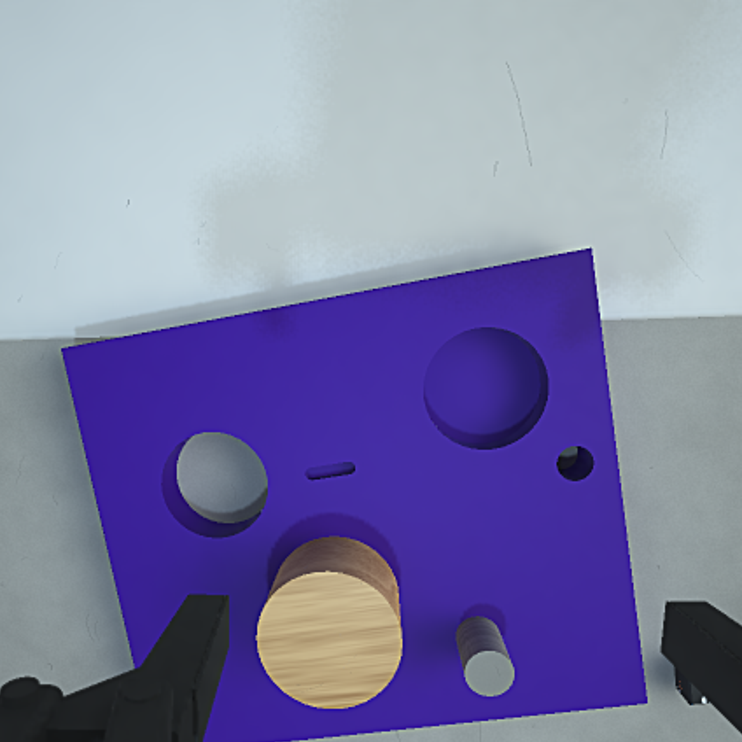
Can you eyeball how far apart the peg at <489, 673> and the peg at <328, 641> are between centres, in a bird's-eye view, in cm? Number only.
5.8
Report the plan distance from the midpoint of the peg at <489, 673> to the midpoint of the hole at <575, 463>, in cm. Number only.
7.8
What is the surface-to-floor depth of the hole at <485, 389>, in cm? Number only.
1.3
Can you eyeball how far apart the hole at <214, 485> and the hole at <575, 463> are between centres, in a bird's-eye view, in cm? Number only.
13.9
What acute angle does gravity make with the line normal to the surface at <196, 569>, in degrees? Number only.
0
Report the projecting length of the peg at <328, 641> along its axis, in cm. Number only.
3.7
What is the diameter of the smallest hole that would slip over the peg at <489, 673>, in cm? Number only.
1.7
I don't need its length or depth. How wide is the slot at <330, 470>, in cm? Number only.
0.5
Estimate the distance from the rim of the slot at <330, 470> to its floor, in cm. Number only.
0.4
